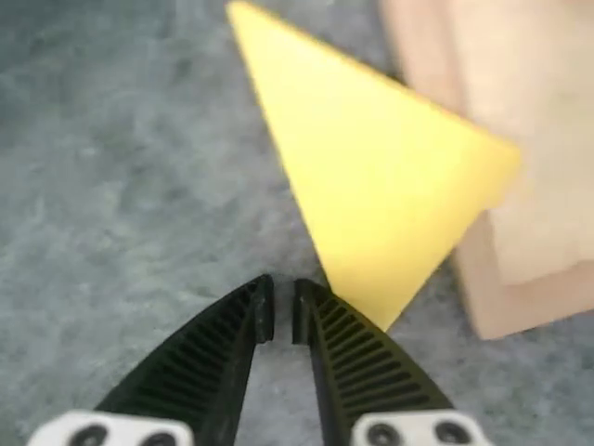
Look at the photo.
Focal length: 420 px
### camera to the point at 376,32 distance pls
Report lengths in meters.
0.097

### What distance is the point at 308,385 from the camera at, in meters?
0.132

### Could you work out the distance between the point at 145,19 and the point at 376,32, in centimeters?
5.2

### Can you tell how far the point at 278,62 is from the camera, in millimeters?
95

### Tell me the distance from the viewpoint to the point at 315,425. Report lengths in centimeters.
13.8

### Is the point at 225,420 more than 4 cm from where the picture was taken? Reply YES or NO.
YES

